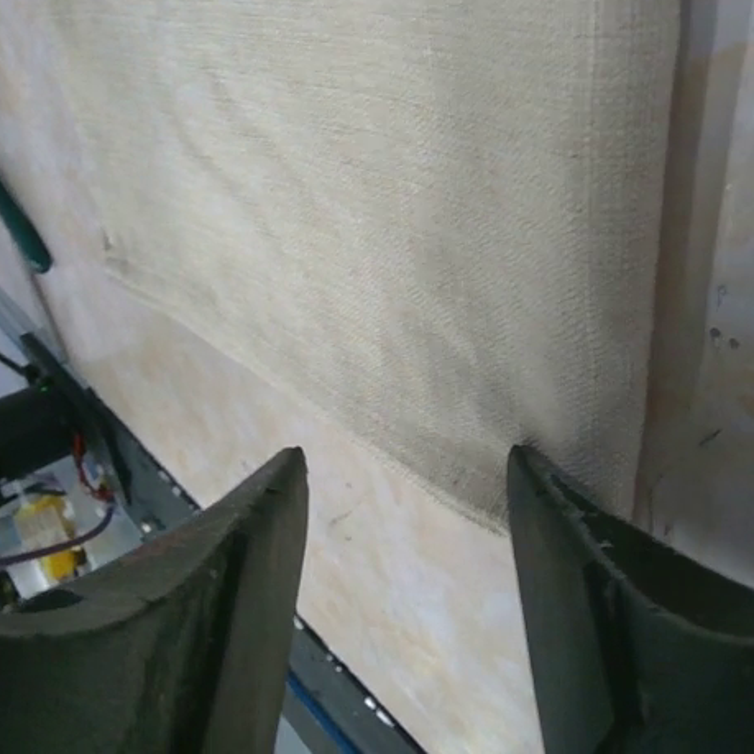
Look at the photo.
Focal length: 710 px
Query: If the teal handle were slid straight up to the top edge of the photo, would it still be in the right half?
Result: No
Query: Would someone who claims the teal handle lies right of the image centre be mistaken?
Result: Yes
